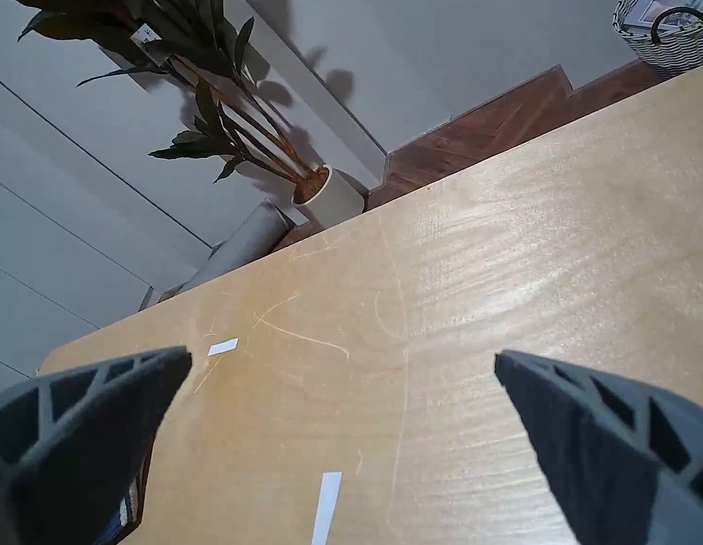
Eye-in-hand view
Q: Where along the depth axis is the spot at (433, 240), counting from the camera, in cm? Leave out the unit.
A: 33.1
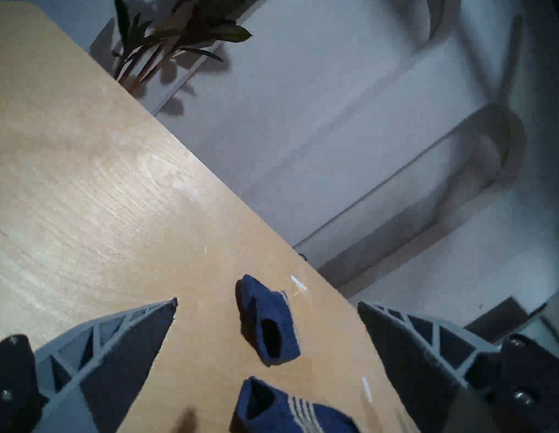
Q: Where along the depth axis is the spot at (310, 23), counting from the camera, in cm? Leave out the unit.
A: 147.6
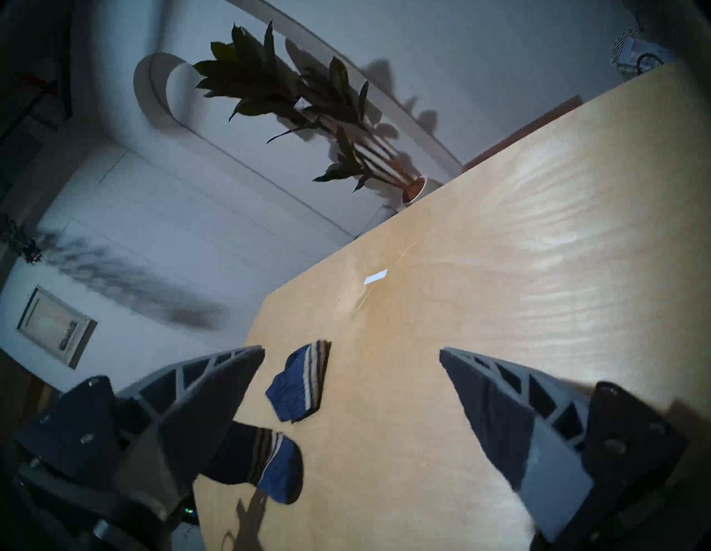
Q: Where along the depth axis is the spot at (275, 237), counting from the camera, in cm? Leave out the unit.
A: 277.0
